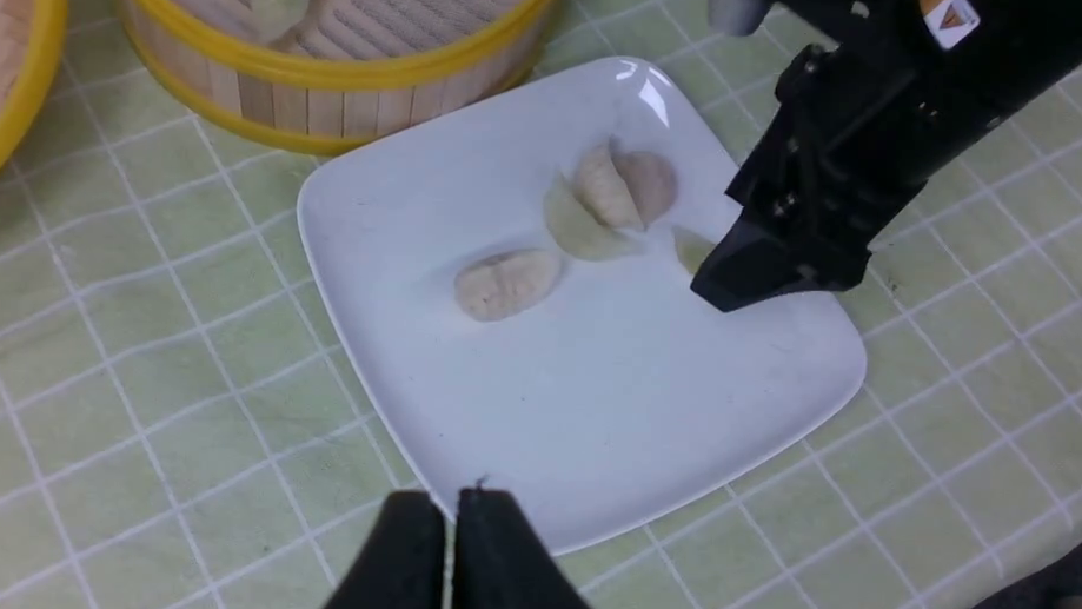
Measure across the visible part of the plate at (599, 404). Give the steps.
Actual size ~ 23.6 cm
Edge pixels: (482, 102), (683, 505)
Apparent size = sqrt((683 - 482)**2 + (505 - 102)**2) = 450 px
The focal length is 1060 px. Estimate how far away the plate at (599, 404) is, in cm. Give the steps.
Distance from the camera = focal length * actual size / apparent size = 1060 * 23.6 / 450 = 55.6 cm
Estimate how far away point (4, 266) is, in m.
0.530
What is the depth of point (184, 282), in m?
0.536
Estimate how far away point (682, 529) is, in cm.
50.4
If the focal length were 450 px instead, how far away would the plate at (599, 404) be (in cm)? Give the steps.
Distance from the camera = focal length * actual size / apparent size = 450 * 23.6 / 450 = 23.6 cm
